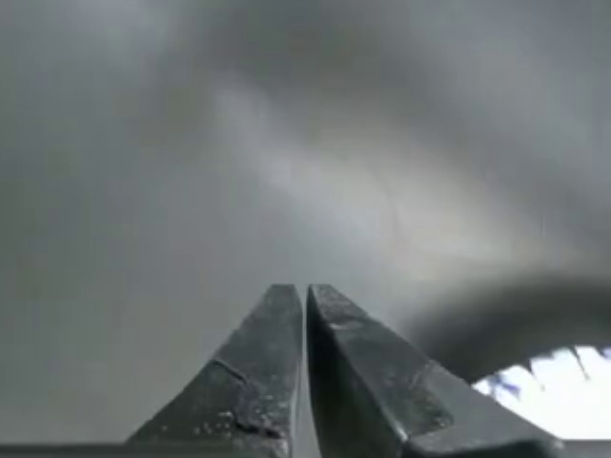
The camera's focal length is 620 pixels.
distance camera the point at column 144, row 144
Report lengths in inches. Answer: 10 inches
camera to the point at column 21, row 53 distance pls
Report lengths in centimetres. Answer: 25 centimetres
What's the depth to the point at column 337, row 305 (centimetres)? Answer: 10 centimetres
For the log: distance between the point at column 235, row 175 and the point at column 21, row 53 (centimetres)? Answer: 10 centimetres
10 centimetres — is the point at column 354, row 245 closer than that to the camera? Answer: no
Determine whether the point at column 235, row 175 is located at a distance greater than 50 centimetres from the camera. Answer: no
